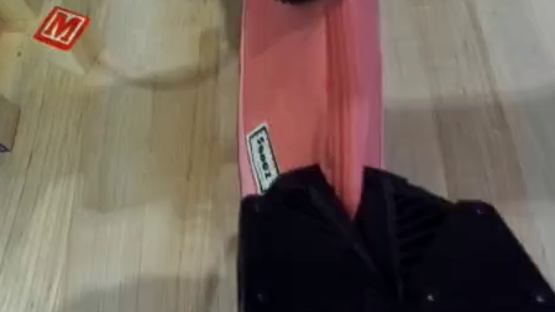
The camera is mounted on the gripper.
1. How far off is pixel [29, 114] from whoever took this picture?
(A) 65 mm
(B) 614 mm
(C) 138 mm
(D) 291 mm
D
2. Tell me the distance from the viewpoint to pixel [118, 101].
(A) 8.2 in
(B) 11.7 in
B
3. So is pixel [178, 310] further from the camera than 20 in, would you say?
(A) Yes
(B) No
B
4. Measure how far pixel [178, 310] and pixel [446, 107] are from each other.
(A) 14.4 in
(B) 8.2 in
B
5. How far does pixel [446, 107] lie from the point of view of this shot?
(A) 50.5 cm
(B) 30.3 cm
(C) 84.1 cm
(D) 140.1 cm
B
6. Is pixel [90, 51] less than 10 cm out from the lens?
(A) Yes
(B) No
B
